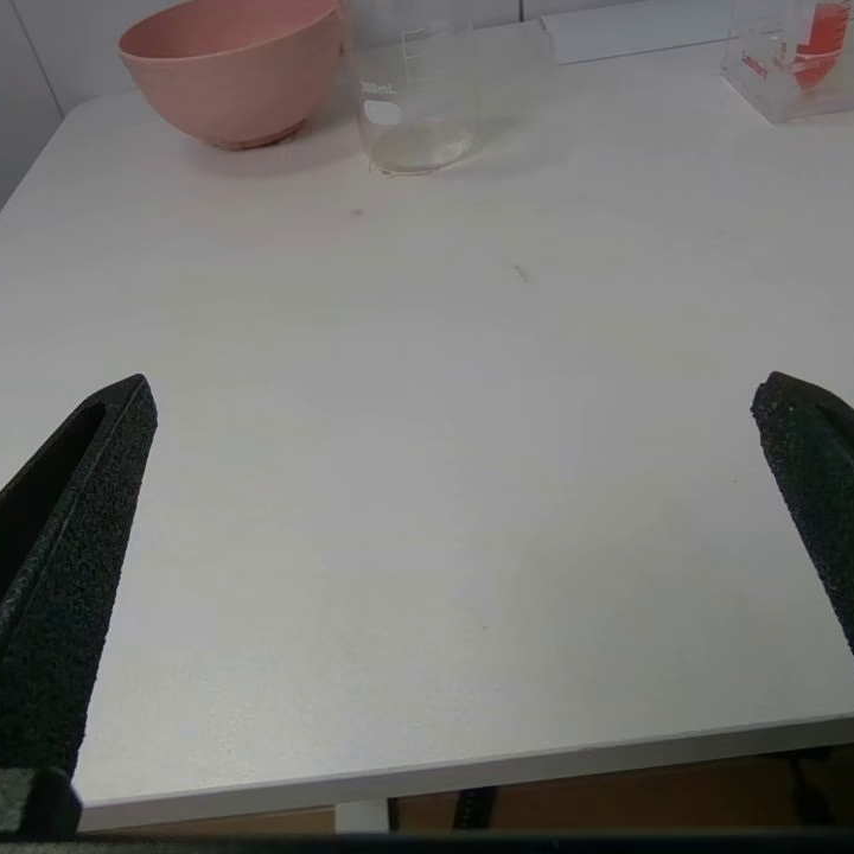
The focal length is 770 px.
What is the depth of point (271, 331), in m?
0.361
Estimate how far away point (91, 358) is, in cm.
36.8
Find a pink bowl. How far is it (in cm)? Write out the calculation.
Location: (230, 61)
Edge pixels: (132, 74), (336, 74)
Apparent size = 336 − 132 = 204 px
Real size ≈ 12.6 cm
Depth = focal length × real size / apparent size = 770 × 12.6 / 204 = 47.6 cm
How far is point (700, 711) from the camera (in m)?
0.209
